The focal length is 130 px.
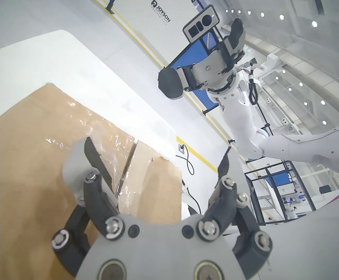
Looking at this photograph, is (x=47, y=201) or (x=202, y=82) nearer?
(x=47, y=201)

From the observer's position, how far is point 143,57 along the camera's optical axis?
2.255 meters

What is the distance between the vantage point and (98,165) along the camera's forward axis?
0.092 m

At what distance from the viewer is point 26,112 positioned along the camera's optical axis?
0.105m

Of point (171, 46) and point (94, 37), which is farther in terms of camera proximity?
point (171, 46)

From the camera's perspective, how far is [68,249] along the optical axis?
0.188 ft

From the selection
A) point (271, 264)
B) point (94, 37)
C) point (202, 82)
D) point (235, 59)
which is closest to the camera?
point (235, 59)

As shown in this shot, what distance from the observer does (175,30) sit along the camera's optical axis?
7.018 ft

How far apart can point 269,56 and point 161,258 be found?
6300mm

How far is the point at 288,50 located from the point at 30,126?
6.587m

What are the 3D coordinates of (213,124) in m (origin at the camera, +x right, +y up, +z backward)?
(1.385, 0.495, -3.404)

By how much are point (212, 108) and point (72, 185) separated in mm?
3531

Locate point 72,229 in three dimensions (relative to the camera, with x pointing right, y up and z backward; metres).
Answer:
(-0.051, -0.050, -0.068)

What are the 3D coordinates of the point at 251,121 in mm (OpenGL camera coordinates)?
(265, 63, -368)

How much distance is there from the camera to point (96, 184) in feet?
0.244

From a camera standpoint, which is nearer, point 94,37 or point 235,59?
point 235,59

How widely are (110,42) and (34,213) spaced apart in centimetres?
227.9

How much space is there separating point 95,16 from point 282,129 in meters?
5.641

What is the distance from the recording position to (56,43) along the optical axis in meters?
0.338

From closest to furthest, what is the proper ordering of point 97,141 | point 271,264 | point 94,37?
point 97,141, point 271,264, point 94,37

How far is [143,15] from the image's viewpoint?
2034mm

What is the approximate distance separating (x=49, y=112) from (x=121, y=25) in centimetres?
298.7

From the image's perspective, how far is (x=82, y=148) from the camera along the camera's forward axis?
91 millimetres
